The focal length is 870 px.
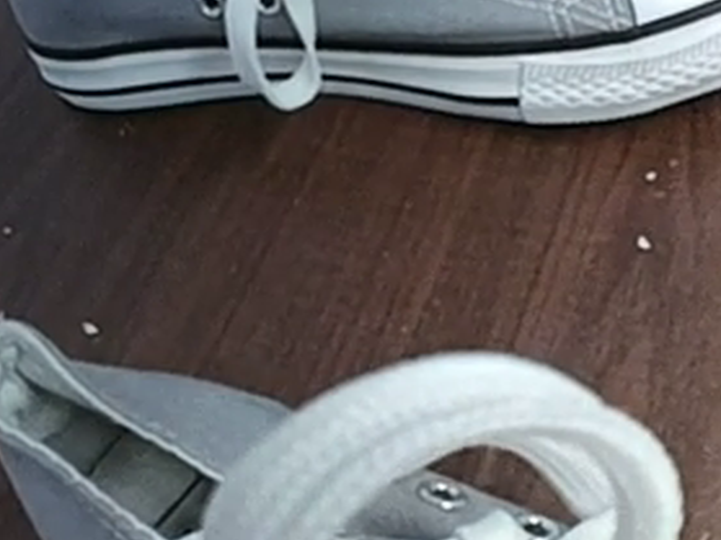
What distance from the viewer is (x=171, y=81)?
0.864ft

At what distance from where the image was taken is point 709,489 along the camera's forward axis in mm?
180

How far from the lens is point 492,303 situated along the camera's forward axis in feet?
0.71

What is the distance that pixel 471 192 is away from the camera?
0.23m

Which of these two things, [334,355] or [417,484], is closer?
[417,484]

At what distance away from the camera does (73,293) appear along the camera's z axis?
0.802 feet

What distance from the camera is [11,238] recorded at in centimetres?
26.1

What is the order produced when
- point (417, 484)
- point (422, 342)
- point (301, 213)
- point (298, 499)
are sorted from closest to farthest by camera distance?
point (298, 499) → point (417, 484) → point (422, 342) → point (301, 213)

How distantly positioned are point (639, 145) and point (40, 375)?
167 millimetres

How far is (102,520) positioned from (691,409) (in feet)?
0.43

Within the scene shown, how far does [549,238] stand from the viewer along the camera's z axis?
0.730 ft

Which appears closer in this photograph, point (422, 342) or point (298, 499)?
point (298, 499)

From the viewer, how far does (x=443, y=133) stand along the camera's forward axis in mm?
248

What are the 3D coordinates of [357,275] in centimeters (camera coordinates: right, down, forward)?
(-0.1, 0.1, 22.9)

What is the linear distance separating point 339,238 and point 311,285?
0.02 meters

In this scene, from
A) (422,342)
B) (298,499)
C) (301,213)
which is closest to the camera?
(298,499)

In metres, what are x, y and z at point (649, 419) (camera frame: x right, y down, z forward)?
(0.066, 0.035, 0.192)

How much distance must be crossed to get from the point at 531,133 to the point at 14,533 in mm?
178

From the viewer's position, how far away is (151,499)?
0.14m

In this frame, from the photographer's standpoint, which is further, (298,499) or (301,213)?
(301,213)

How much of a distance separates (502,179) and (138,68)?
11.7 cm

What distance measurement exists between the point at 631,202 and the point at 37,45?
0.628ft

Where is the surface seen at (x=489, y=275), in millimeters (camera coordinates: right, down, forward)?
(33, 1, 221)
